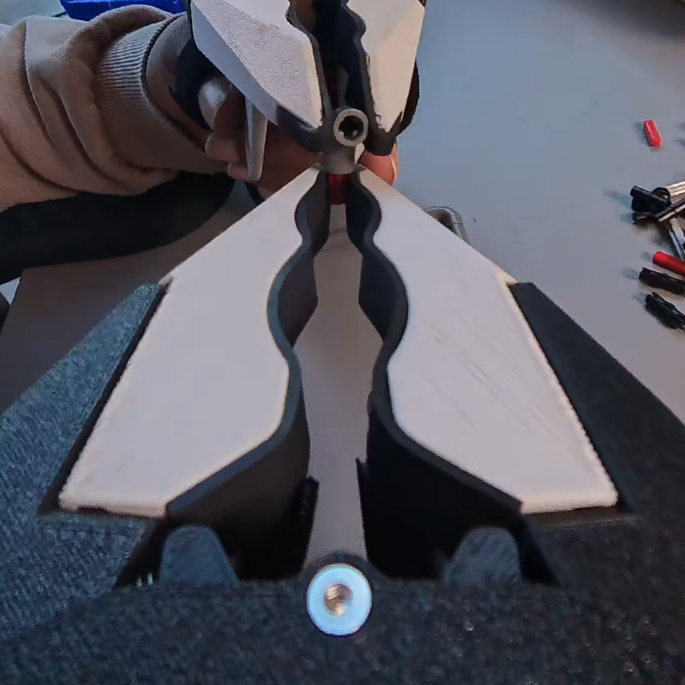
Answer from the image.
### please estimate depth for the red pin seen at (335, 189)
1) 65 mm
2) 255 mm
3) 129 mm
3

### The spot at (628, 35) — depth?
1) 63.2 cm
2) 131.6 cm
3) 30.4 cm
3

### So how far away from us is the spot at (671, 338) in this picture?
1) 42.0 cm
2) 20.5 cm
2

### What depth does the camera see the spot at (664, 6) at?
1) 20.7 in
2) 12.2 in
2

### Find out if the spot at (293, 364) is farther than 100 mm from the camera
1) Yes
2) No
2

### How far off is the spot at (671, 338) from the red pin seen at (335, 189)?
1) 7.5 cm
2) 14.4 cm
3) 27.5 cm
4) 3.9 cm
2

